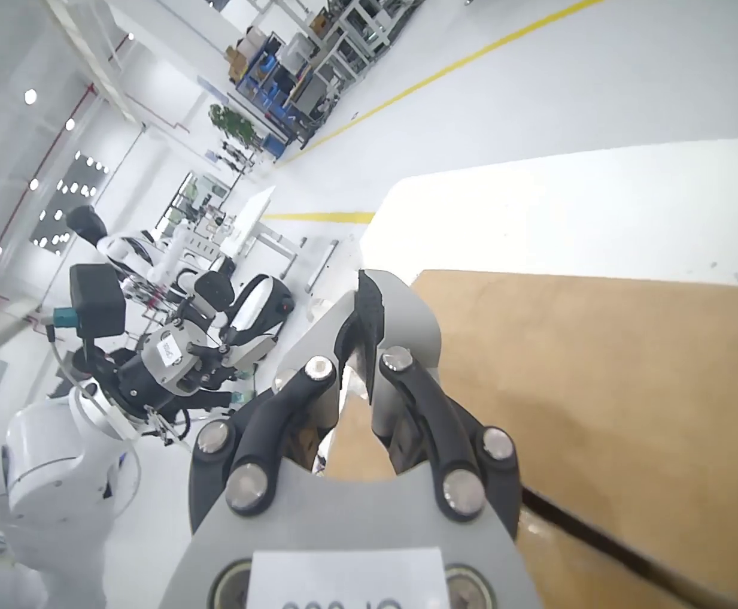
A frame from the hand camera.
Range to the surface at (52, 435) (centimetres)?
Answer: Maybe 23.6 cm.
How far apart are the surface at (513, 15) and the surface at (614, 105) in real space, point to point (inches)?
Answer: Looks like 56.6 in.
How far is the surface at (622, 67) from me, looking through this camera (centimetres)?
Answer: 104.0 cm from the camera.
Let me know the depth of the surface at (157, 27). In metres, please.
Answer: It's about 3.877 m away.
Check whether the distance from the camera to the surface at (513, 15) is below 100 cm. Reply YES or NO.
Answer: NO
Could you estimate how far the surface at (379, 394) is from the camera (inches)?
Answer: The depth is 3.6 in.
